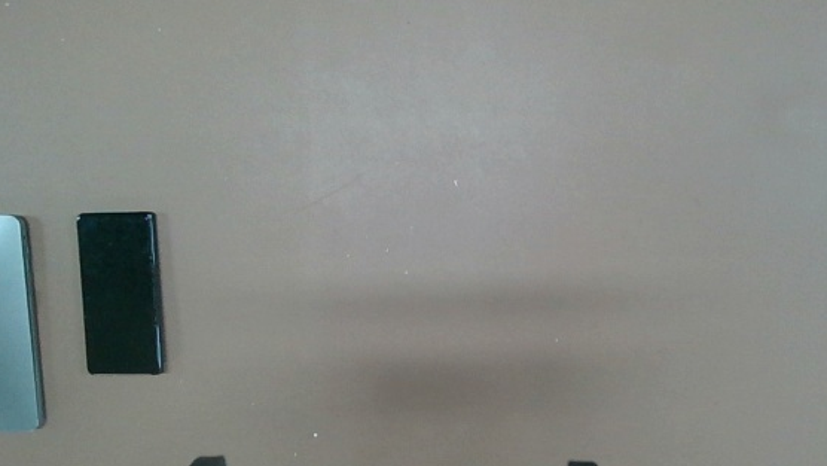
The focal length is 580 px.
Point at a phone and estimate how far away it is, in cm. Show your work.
Location: (118, 246)
Endpoints: (116, 212), (127, 373)
Apparent span = sqrt((127 - 116)**2 + (373 - 212)**2) = 161 px
Real span ~ 15.7 cm
Distance = focal length * real span / apparent span = 580 * 15.7 / 161 = 56.6 cm
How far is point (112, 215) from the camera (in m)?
0.54
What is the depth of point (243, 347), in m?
0.56
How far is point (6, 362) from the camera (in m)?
0.55
